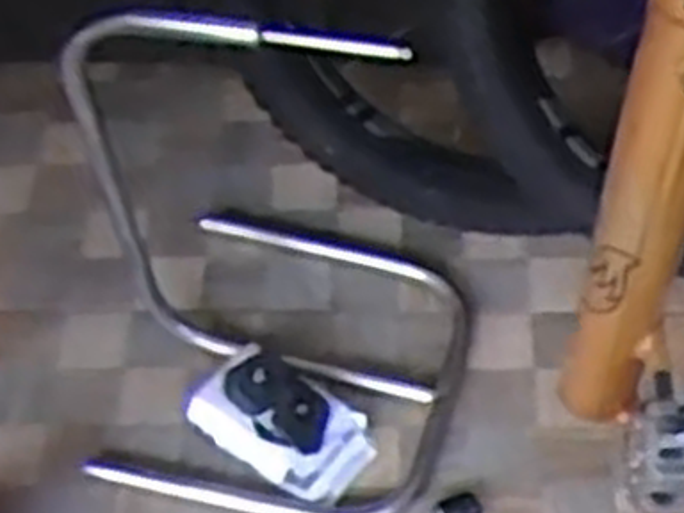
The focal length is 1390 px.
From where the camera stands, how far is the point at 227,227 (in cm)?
143.3

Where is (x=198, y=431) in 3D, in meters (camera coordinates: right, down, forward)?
(-0.131, 0.161, 1.267)

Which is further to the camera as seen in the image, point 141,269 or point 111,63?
point 111,63

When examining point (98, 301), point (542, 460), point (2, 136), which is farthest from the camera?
point (2, 136)

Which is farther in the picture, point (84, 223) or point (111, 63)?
point (111, 63)

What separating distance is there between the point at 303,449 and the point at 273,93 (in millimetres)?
318

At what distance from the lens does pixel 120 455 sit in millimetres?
1301

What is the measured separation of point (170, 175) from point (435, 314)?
1.051 ft

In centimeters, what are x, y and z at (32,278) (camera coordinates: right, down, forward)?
(-31.1, 2.3, 140.3)

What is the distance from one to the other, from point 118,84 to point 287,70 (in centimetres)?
37.8

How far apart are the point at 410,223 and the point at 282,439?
28.9 cm

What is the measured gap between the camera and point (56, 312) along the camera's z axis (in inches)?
54.66

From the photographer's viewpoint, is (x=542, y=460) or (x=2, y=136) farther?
(x=2, y=136)

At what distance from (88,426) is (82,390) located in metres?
0.043

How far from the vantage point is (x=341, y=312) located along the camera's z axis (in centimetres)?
137.4

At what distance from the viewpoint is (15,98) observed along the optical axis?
1.527 metres

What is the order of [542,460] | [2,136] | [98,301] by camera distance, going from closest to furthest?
[542,460]
[98,301]
[2,136]

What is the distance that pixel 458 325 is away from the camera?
134.9 centimetres

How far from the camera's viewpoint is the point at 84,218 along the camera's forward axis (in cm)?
141.4

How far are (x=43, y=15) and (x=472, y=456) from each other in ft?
2.062

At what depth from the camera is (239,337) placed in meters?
1.332

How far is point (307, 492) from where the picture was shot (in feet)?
4.064

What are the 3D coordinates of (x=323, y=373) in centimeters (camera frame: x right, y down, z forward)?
(-1.7, 10.9, 129.8)
